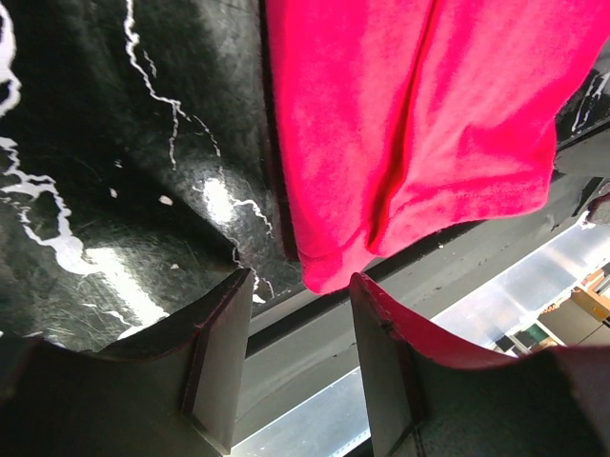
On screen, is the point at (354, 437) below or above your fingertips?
In the picture, the point at (354, 437) is below the fingertips.
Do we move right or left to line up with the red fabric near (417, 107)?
Right!
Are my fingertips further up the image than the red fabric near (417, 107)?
No.
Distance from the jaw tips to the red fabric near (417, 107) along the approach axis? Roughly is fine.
About 4 cm, forward only.
